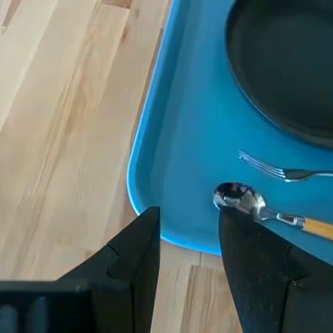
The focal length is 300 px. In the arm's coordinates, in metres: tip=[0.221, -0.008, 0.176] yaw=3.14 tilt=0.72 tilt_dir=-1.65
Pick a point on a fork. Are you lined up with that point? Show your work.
Fork: pixel (302, 173)
Where the gripper would land, going straight down: (164, 261)
Gap right in the picture ≈ 0.152 m
Gap up in the picture ≈ 0.092 m
Picture right, in the arm's axes = (cos(yaw), sin(yaw)) = (cos(3.14), sin(3.14)) = (-1.000, 0.002)
Picture up, in the arm's axes = (-sin(yaw), cos(yaw)) = (-0.002, -1.000)
Move = gap right × picture right + gap up × picture up = 0.152 × (-1.000, 0.002) + 0.092 × (-0.002, -1.000) = (-0.152, -0.092) m
New position = tip + move = (0.221, -0.008) + (-0.152, -0.092) = (0.069, -0.100) m
Distance to move = √((-0.152)² + (-0.092)²) = 0.178 m
Lined up (within 0.02 m)? 0.178 ≥ 0.02, so no
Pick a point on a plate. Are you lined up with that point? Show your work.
Plate: pixel (302, 83)
Where the gripper would land, going straight down: (164, 261)
Gap right in the picture ≈ 0.169 m
Gap up in the picture ≈ 0.207 m
Picture right, in the arm's axes = (cos(yaw), sin(yaw)) = (cos(3.14), sin(3.14)) = (-1.000, 0.002)
Picture up, in the arm's axes = (-sin(yaw), cos(yaw)) = (-0.002, -1.000)
Move = gap right × picture right + gap up × picture up = 0.169 × (-1.000, 0.002) + 0.207 × (-0.002, -1.000) = (-0.169, -0.207) m
New position = tip + move = (0.221, -0.008) + (-0.169, -0.207) = (0.052, -0.215) m
Distance to move = √((-0.169)² + (-0.207)²) = 0.267 m
Lined up (within 0.02 m)? 0.267 ≥ 0.02, so no
